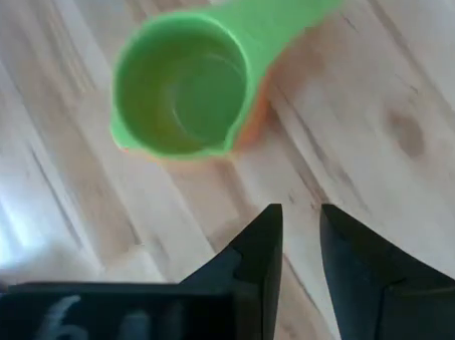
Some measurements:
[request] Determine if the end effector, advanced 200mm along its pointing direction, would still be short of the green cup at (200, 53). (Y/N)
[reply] N
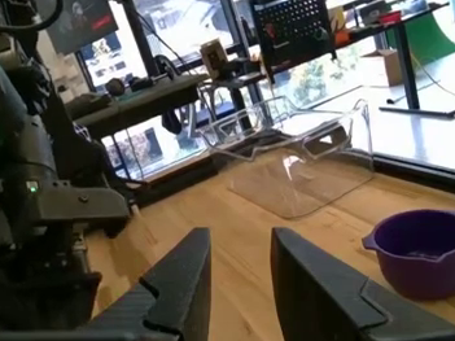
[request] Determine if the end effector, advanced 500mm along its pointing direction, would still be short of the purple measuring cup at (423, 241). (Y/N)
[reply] N
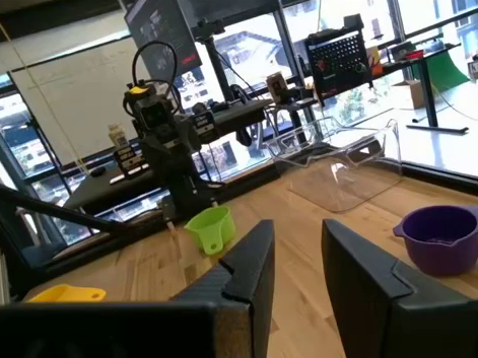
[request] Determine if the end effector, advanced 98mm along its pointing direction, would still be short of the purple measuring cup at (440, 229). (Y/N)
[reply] Y
